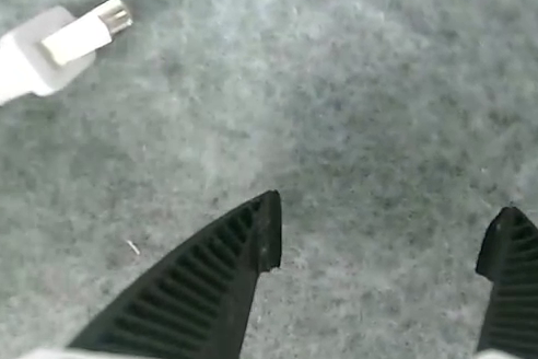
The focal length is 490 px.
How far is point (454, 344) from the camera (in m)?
0.14
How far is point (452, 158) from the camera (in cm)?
13.1
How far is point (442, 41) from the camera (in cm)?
12.4
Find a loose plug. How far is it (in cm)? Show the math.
Position in the image: (49, 50)
Edges: (20, 25), (58, 91)
Size in pixels = √((58 - 20)² + (91 - 25)²) = 76 px
Physical size ≈ 1.6 cm
Distance = focal length · physical size / size in pixels = 490 · 1.6 / 76 = 10.3 cm
